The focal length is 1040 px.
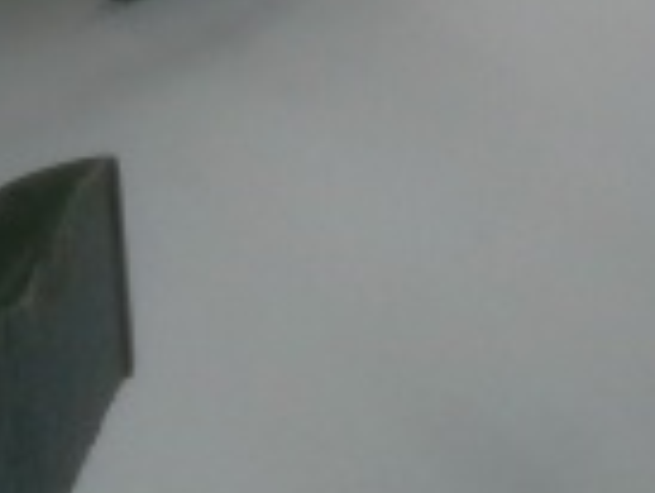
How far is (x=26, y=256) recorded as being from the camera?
0.273 feet

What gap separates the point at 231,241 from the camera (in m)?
0.248

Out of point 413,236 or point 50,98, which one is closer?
point 413,236

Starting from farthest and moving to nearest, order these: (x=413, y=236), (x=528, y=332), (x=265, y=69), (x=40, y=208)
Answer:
1. (x=265, y=69)
2. (x=413, y=236)
3. (x=528, y=332)
4. (x=40, y=208)

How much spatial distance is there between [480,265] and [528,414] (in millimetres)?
39

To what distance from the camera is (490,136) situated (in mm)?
257

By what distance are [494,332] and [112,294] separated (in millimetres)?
129

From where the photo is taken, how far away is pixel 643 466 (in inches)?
7.69

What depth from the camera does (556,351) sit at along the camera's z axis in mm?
214

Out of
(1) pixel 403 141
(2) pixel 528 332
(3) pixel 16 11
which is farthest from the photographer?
(3) pixel 16 11

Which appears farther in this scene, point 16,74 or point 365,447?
point 16,74

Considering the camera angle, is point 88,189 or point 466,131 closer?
point 88,189

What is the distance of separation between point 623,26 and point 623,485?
135 millimetres

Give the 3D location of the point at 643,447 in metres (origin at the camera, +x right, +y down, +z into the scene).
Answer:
(0.060, 0.038, 0.198)

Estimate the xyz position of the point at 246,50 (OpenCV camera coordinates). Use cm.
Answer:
(-2.3, -5.6, 29.3)

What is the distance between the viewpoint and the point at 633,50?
0.269 m

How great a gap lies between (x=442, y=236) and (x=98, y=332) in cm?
14.9

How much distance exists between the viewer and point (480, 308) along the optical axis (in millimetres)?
224

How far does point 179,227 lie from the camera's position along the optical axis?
0.254 metres

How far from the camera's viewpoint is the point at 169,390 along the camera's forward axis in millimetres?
224

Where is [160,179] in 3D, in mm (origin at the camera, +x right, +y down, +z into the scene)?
(-42, -17, 265)

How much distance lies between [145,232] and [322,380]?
2.49 inches

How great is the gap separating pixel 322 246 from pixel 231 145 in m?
0.044
